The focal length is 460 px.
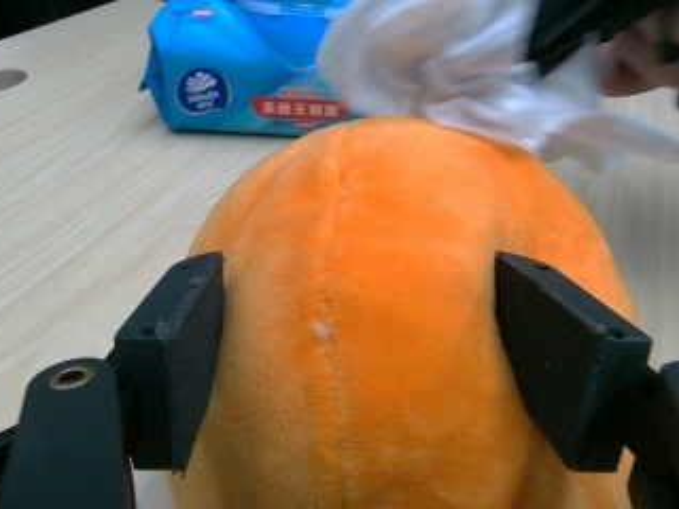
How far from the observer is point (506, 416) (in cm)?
8.1

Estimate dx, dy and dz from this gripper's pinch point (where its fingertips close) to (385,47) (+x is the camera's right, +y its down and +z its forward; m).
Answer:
(0.009, -0.065, 0.014)

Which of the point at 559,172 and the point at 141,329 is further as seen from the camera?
the point at 559,172

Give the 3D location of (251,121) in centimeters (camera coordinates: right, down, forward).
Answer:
(-5.7, -8.5, 29.4)

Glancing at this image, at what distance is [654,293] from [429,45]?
16.8 centimetres

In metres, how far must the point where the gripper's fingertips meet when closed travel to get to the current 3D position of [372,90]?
0.063

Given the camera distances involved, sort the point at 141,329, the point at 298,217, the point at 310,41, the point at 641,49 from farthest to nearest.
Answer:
1. the point at 310,41
2. the point at 641,49
3. the point at 298,217
4. the point at 141,329

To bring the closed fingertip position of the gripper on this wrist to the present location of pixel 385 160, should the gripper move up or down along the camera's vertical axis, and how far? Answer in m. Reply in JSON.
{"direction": "up", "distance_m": 0.027}

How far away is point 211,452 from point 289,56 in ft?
0.800

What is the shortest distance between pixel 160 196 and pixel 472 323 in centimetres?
21.8

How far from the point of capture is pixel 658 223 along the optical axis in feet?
0.836

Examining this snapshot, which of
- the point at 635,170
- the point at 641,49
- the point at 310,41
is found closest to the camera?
the point at 641,49

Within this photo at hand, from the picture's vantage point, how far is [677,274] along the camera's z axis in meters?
0.226

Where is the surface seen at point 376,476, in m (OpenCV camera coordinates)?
(0.006, 0.035, 0.073)

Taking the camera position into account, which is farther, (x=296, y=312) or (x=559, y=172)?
(x=559, y=172)

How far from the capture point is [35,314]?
7.54 inches

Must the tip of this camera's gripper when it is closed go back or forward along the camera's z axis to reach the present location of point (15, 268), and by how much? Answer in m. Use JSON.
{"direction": "forward", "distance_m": 0.097}

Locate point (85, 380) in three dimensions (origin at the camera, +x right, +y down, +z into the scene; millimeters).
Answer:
(-34, 17, 61)

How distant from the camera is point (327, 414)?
2.91 inches

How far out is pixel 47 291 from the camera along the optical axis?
202mm

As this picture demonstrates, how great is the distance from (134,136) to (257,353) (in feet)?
0.894

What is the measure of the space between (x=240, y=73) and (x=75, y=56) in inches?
9.36

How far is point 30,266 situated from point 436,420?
8.45 inches

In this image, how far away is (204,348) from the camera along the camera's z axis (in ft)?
0.259

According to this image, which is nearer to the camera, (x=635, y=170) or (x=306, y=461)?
(x=306, y=461)

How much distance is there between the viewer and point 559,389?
7.6 centimetres

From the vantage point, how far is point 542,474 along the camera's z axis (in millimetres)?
78
